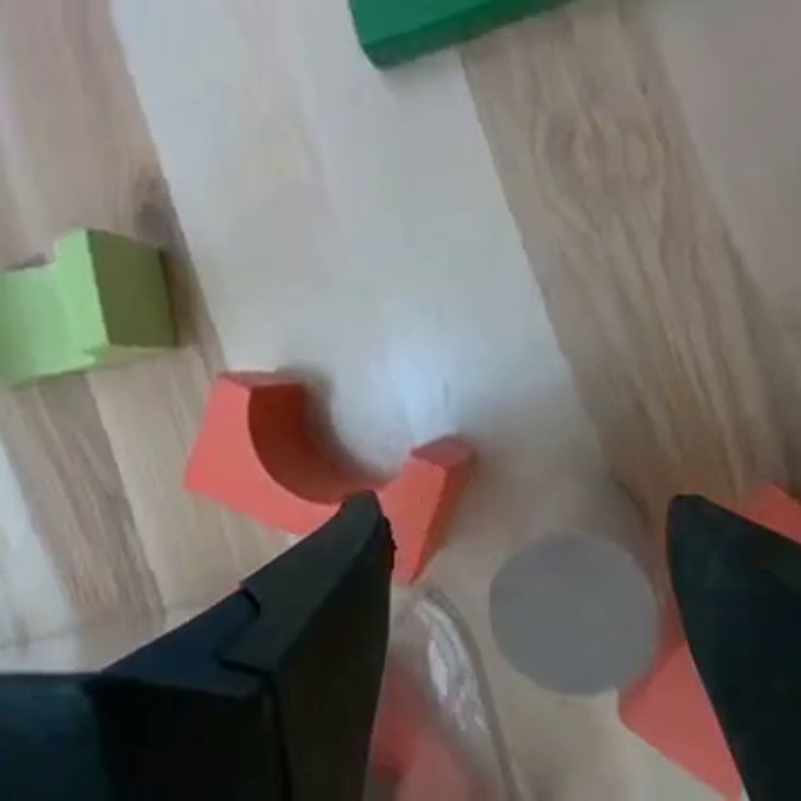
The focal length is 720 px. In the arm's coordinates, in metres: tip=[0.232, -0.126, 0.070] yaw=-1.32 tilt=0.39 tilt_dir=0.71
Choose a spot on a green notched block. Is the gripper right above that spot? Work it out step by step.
Green notched block: pixel (27, 323)
Spot straight below the gripper: (555, 485)
Error right in the picture ≈ -0.131 m
Error up in the picture ≈ 0.041 m
Picture right, in the arm's axes = (cos(yaw), sin(yaw)) = (cos(-1.32), sin(-1.32)) = (0.248, -0.969)
Picture up, in the arm's axes = (-sin(yaw), cos(yaw)) = (0.969, 0.248)
Move = error right × picture right + error up × picture up = -0.131 × (0.248, -0.969) + 0.041 × (0.969, 0.248) = (0.007, 0.137) m
New position = tip + move = (0.232, -0.126) + (0.007, 0.137) = (0.239, 0.011) m
Distance to move = √(0.007² + 0.137²) = 0.137 m
Lined up (within 0.02 m)? 0.137 ≥ 0.02, so no
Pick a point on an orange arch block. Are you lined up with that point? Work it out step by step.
Orange arch block: pixel (265, 468)
Spot straight below the gripper: (555, 485)
Error right in the picture ≈ -0.061 m
Error up in the picture ≈ 0.005 m
Picture right, in the arm's axes = (cos(yaw), sin(yaw)) = (cos(-1.32), sin(-1.32)) = (0.248, -0.969)
Picture up, in the arm's axes = (-sin(yaw), cos(yaw)) = (0.969, 0.248)
Move = error right × picture right + error up × picture up = -0.061 × (0.248, -0.969) + 0.005 × (0.969, 0.248) = (-0.010, 0.060) m
New position = tip + move = (0.232, -0.126) + (-0.010, 0.060) = (0.222, -0.066) m
Distance to move = √((-0.010)² + 0.060²) = 0.061 m
Lined up (within 0.02 m)? 0.061 ≥ 0.02, so no
